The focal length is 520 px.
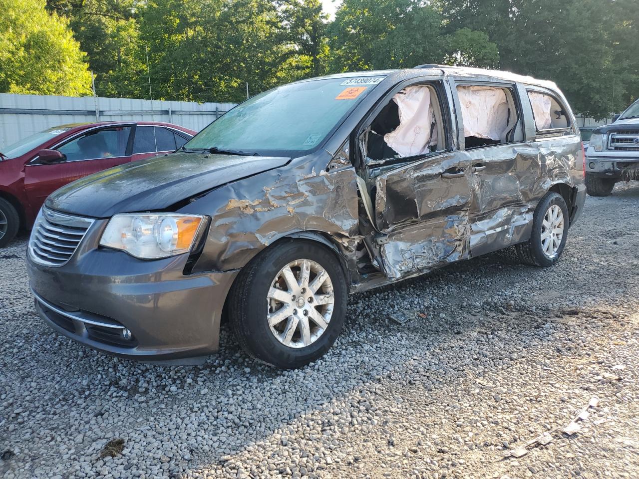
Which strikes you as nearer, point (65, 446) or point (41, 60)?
point (65, 446)

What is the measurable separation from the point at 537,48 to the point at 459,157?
30.3 m

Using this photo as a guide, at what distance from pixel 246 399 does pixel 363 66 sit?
3129 cm

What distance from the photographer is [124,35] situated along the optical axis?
35.6 metres

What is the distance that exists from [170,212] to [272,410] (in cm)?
117

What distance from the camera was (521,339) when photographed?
364 centimetres

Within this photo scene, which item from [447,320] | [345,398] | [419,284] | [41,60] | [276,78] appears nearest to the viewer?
[345,398]

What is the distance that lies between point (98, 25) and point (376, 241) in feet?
122

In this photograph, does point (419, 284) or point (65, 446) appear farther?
point (419, 284)

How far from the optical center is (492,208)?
4430 mm

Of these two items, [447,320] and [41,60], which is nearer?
[447,320]

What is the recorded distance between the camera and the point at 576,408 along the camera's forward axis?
275cm

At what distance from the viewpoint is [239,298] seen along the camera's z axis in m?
2.88

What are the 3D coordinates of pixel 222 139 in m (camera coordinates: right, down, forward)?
(-0.75, -0.78, 4.03)

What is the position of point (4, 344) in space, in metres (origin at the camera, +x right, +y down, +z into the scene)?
(-2.15, 0.72, 3.55)

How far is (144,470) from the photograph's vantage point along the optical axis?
7.53ft

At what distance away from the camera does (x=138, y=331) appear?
2682 mm

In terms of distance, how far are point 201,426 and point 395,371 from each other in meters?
1.20

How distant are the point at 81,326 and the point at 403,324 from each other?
221 cm

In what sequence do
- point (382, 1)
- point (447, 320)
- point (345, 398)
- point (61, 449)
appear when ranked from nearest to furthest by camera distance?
point (61, 449) → point (345, 398) → point (447, 320) → point (382, 1)

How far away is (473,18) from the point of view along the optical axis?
30750 mm

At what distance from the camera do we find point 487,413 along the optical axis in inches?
107

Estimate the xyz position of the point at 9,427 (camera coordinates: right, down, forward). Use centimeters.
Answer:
(-156, 95, 262)
